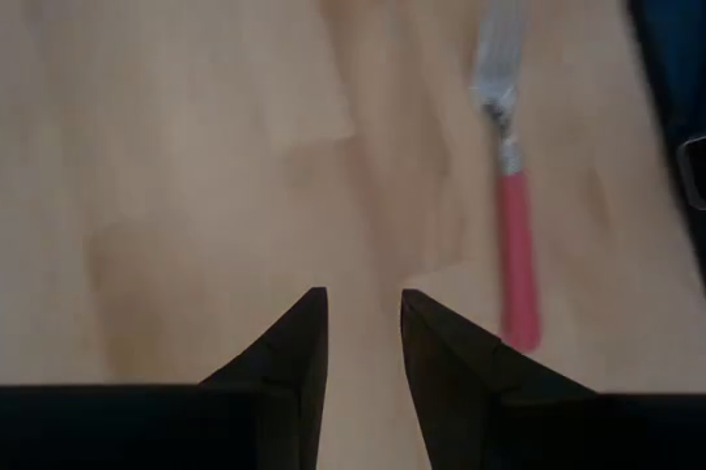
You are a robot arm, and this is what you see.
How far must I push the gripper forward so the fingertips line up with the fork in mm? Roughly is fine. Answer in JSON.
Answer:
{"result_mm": 182}
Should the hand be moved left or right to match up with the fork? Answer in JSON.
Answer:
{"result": "right"}
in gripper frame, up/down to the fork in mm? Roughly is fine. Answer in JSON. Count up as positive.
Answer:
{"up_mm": 90}
